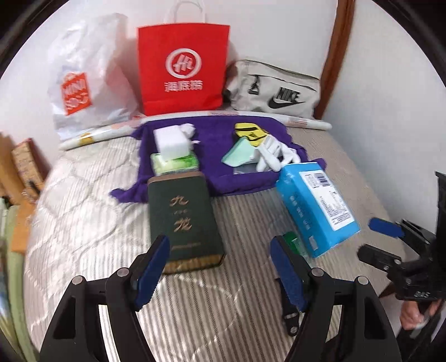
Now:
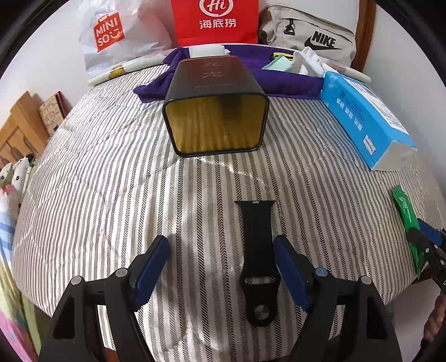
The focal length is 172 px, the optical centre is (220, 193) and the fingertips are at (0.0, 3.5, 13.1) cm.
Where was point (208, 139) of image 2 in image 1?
[183, 261]
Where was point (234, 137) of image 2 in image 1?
[201, 258]
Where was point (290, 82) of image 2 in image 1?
[248, 184]
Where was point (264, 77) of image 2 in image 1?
[224, 185]
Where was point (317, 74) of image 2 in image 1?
[274, 169]
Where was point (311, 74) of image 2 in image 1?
[268, 168]
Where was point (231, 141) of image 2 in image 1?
[199, 261]
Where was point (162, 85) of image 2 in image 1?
[137, 194]
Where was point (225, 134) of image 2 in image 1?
[194, 257]
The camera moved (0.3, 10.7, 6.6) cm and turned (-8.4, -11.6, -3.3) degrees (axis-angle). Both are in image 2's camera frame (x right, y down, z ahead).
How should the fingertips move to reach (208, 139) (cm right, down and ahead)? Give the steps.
Match in image 1: (183, 261)
Lens distortion: too large to triangulate
Estimated depth ≈ 14.1 cm
Right of the camera ≈ -1.0 cm
Down from the camera ≈ -4.6 cm
From the fingertips = (right, down, depth) − fingertips = (-1.0, -4.6, 14.1) − (0.0, 3.5, 13.1) = (-1.0, -8.1, 1.0) cm
Between the fingers? no
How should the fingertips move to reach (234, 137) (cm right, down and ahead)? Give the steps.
Match in image 1: (201, 258)
Lens distortion: too large to triangulate
Estimated depth ≈ 14.2 cm
Right of the camera ≈ 1.2 cm
Down from the camera ≈ -4.8 cm
From the fingertips = (right, down, depth) − fingertips = (1.2, -4.8, 14.2) − (0.0, 3.5, 13.1) = (1.2, -8.3, 1.1) cm
Between the fingers? no
